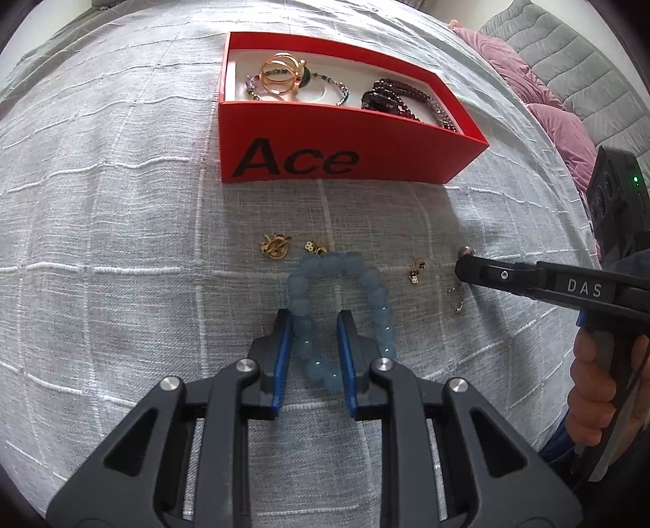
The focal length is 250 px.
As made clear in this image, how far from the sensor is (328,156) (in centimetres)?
13.1

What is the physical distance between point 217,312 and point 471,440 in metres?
0.113

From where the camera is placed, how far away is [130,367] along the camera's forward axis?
0.290 ft

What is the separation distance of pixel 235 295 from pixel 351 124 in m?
0.100

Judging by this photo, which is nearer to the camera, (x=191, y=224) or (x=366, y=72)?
(x=191, y=224)

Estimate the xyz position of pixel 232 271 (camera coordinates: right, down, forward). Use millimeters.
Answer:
(-40, 7, 119)

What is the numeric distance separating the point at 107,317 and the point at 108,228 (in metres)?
0.050

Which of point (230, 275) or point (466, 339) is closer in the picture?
point (230, 275)

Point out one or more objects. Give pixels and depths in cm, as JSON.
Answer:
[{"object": "bedspread", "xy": [122, 203], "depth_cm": 11.2}, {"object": "red box", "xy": [345, 150], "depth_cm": 12.8}]

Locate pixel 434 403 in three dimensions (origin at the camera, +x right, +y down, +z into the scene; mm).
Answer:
(38, 47, 62)

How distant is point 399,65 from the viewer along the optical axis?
15.4cm

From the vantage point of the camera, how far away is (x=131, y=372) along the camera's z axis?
8.8 centimetres

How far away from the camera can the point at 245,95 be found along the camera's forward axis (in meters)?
0.113

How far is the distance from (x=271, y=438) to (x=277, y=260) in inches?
3.56

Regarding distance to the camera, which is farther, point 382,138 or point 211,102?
point 211,102

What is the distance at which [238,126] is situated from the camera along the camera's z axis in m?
0.095

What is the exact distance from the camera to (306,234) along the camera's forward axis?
0.443 feet

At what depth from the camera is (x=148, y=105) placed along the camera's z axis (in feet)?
0.454
